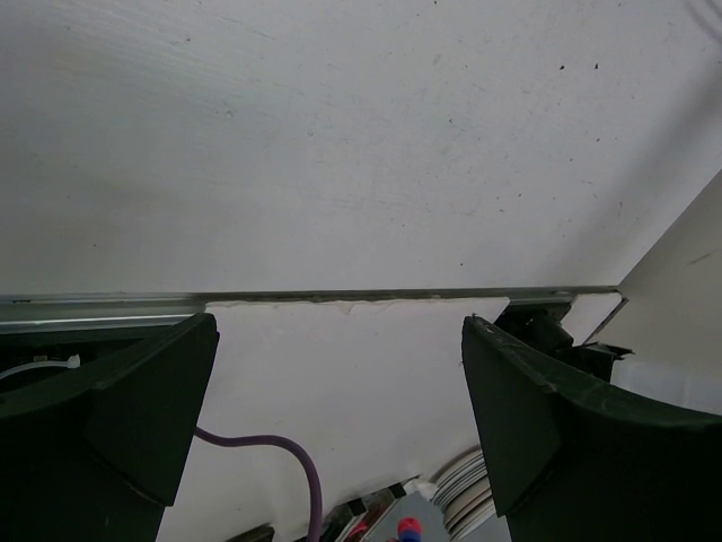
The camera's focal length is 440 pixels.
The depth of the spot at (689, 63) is 446mm.
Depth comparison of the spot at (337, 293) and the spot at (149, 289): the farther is the spot at (337, 293).
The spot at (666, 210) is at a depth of 671mm.
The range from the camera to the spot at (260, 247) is 321mm.
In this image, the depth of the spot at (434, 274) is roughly 461mm.
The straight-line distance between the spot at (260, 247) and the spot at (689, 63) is 471mm.
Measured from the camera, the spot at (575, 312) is 750mm away.
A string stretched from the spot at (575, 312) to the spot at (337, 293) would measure 527mm.
